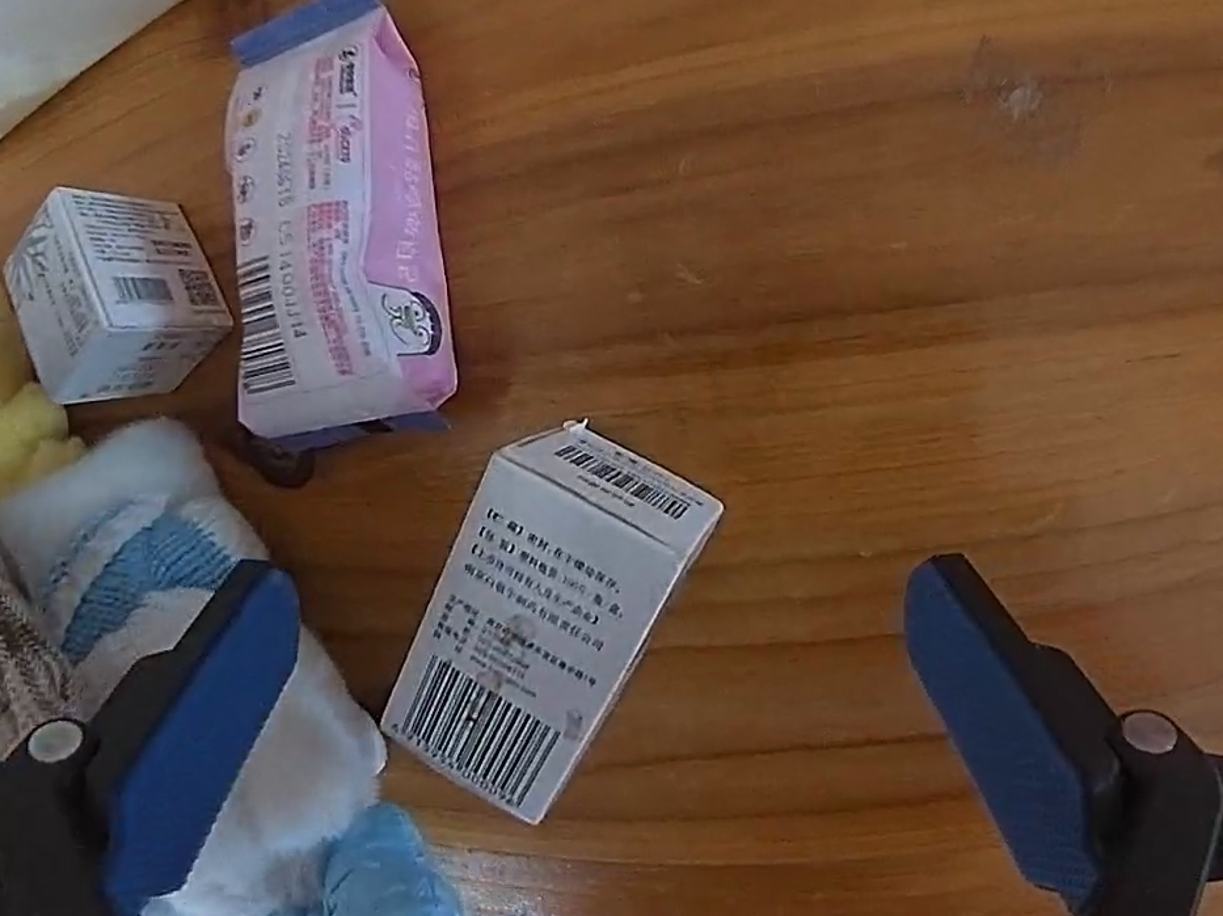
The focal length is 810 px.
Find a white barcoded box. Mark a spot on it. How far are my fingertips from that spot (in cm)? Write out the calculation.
Where the fingertips would meet: at (612, 563), depth: about 12.9 cm
White barcoded box: at (545, 627), depth: about 12.1 cm
Forward = object depth - fingertip depth = 12.1 - 12.9 = -0.8 cm
Right of the fingertips: about -1.0 cm
Down from the fingertips: about 0.8 cm
Straight-line distance = sqrt(forward^2 + right^2 + down^2) = sqrt((-0.8)^2 + (-1.0)^2 + 0.8^2) = 1.5 cm
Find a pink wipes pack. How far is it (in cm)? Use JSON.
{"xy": [337, 233], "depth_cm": 13.7}
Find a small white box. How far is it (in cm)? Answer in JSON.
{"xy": [119, 286], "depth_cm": 14.8}
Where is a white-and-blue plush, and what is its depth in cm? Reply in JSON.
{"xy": [303, 764], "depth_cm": 11.9}
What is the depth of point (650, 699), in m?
0.15
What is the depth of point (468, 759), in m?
0.13
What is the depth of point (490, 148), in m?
0.16
